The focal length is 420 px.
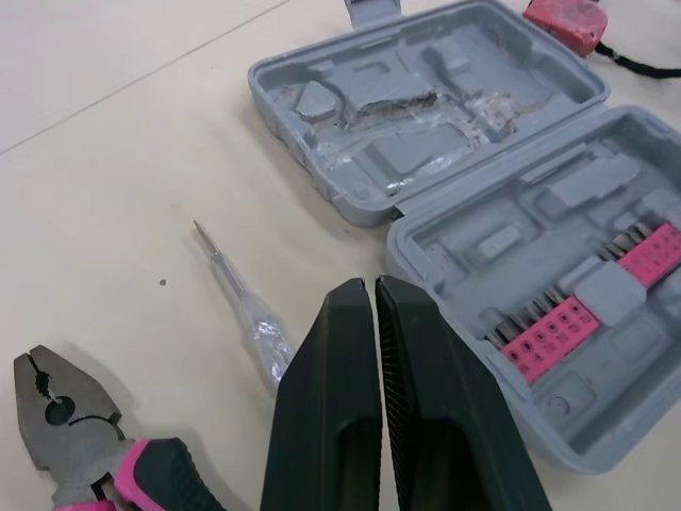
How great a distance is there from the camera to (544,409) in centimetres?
16.8

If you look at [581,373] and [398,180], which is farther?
[398,180]

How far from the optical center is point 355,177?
22.6 cm

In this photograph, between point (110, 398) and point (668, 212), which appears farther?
point (668, 212)

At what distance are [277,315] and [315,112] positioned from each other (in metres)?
0.125

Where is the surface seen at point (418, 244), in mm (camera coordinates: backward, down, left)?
(-195, -6, -38)

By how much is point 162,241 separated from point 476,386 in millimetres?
174

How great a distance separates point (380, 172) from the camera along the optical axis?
229 millimetres

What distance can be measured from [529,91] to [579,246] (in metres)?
0.121

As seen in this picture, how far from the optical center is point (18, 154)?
22.1 centimetres

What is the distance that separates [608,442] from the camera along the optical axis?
0.476 ft

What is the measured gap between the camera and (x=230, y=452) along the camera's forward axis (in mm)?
153

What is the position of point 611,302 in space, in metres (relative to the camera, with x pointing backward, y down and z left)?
(-0.178, 0.020, -0.120)

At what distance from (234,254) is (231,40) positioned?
174 millimetres

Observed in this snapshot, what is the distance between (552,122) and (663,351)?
0.440 feet

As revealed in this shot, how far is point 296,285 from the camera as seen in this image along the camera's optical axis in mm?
192

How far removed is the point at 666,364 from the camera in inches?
6.72

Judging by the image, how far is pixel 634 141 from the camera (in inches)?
9.69

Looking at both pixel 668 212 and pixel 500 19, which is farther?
pixel 500 19

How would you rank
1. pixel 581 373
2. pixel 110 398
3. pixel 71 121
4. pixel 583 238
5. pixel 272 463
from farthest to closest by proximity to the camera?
pixel 71 121, pixel 583 238, pixel 581 373, pixel 110 398, pixel 272 463

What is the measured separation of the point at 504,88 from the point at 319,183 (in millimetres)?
149

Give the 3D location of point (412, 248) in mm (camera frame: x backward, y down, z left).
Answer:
(-184, -3, -33)

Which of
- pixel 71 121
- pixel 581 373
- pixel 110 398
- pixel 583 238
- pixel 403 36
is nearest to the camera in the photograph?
pixel 110 398
